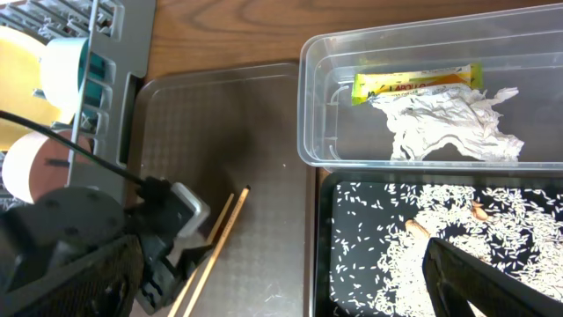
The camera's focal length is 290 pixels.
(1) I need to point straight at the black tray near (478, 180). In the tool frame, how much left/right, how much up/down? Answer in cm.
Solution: 21.5 cm right, 8.0 cm down
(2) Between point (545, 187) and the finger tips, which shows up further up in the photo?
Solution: point (545, 187)
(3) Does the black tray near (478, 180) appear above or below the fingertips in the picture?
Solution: above
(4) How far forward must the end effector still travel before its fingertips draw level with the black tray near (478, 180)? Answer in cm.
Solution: 19.9 cm
